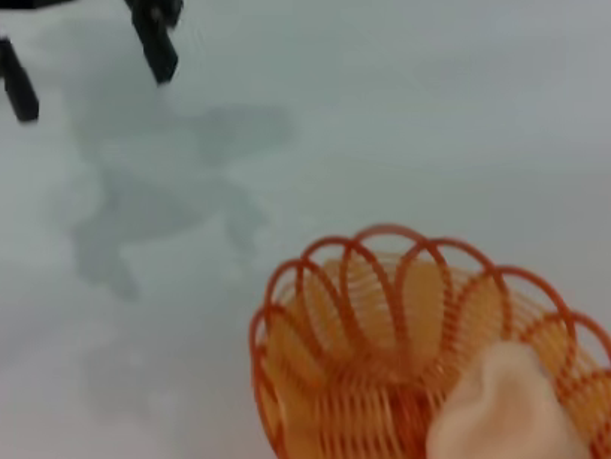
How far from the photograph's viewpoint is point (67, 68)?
2.089 ft

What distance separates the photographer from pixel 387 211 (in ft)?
1.667

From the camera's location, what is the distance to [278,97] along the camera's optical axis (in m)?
0.607

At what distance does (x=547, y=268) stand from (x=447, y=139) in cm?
12.6

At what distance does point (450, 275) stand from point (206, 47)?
0.349 metres

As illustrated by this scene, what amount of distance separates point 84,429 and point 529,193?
28.3 centimetres

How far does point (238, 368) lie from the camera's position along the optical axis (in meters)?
0.414

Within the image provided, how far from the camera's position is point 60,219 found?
49.8cm

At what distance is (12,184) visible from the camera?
52.3 cm

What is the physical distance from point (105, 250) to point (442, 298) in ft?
0.619

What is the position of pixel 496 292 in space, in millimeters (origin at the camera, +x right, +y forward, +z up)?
(78, 379, -26)

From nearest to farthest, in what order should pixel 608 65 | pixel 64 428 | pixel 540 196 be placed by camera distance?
1. pixel 64 428
2. pixel 540 196
3. pixel 608 65

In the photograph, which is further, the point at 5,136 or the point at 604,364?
the point at 5,136

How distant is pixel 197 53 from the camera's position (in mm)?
658

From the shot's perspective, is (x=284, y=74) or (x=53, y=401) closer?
(x=53, y=401)

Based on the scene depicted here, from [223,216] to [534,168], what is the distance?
7.45 inches

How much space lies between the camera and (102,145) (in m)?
0.558

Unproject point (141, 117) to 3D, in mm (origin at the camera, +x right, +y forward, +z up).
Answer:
(-107, 584, 73)

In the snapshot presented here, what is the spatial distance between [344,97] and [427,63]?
0.259 ft

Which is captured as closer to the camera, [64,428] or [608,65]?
[64,428]

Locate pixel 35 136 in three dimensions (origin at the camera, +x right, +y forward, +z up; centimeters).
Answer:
(-17.1, 56.4, 5.9)

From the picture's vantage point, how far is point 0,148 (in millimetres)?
553

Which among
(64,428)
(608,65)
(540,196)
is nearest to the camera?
(64,428)
